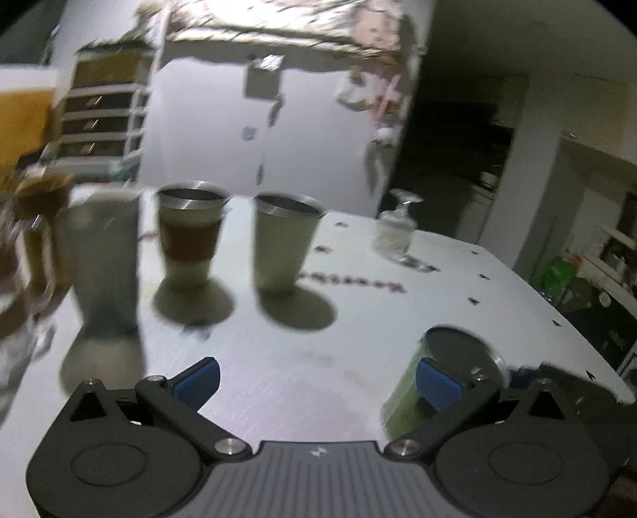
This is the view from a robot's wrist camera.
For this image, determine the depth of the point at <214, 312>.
11.2 in
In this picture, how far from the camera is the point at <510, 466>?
1.8 in
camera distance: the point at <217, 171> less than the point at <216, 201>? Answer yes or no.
no
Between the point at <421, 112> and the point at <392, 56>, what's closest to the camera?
the point at <392, 56>
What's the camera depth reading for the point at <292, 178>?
47.5 in
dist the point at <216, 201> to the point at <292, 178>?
39.0 in
